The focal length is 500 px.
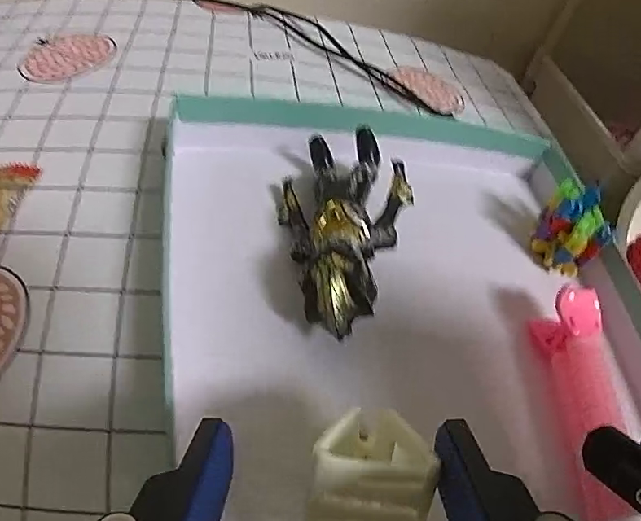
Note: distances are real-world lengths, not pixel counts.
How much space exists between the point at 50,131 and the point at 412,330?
0.211 metres

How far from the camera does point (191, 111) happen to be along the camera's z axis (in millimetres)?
231

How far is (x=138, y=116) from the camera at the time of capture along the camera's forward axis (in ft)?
0.849

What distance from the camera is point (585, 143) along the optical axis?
42.2cm

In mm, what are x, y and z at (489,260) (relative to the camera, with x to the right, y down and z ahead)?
(86, -1, 245)

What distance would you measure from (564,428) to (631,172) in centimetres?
28.5

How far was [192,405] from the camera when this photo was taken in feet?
0.532

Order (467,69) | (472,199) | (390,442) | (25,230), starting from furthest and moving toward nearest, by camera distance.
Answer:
(467,69) > (472,199) > (25,230) > (390,442)

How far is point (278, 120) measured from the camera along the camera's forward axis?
247 mm

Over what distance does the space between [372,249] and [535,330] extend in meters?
0.091

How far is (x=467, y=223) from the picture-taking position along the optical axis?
258mm

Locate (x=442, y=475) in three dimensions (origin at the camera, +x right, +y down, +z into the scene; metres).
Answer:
(0.028, 0.048, 0.103)

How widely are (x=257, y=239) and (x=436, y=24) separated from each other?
395mm

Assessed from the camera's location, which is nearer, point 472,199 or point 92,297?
point 92,297

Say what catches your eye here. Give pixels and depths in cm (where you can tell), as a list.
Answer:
- worktop [89,234]: 20.0 cm
- cream clip [366,518]: 10.4 cm
- tray [357,121]

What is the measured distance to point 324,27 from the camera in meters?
0.389

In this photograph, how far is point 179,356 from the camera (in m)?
0.172

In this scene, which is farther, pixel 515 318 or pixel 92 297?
pixel 515 318
